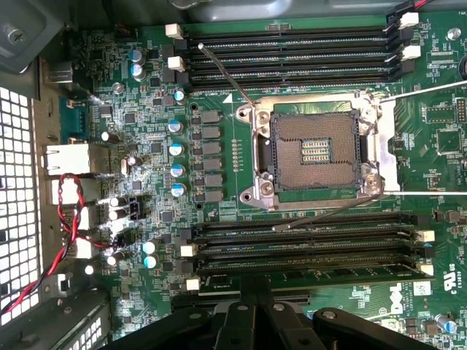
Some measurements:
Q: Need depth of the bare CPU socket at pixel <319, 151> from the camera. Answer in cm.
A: around 19.2 centimetres
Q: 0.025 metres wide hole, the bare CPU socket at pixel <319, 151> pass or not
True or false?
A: false
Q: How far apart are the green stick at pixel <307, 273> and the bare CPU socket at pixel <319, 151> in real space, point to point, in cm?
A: around 8.0 centimetres
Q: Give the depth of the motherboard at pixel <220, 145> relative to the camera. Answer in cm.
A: around 18.9 centimetres
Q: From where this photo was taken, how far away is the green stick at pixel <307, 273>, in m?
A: around 0.181 metres
